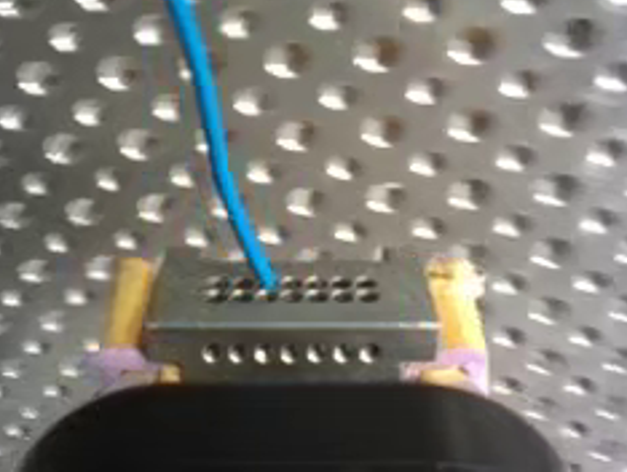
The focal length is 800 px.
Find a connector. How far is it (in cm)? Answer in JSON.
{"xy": [288, 341], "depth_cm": 11.4}
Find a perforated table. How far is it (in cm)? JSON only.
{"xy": [585, 97], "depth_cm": 17.7}
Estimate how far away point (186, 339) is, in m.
0.115
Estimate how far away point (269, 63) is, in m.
0.181
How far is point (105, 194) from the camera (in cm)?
20.9
